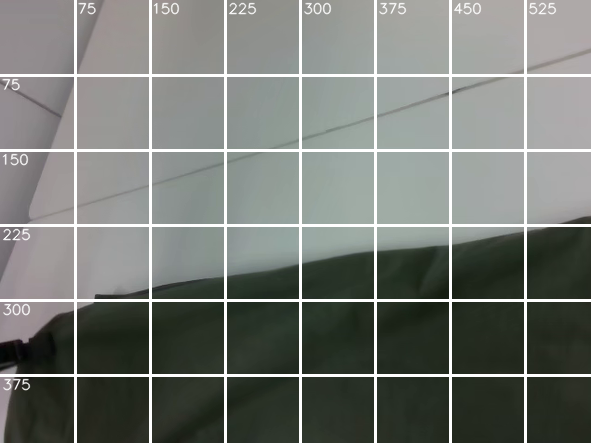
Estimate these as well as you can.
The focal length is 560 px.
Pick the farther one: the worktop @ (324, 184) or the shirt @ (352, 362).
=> The worktop
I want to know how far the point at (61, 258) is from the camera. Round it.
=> 30 inches
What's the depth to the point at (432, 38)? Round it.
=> 18 inches
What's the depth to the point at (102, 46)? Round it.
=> 39 inches
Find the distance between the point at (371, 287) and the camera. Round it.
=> 15 inches
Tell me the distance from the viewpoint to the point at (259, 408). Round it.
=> 16 inches
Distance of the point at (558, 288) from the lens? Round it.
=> 12 inches
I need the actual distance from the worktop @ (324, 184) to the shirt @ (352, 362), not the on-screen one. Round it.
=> 6 inches
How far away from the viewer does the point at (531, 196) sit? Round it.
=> 13 inches
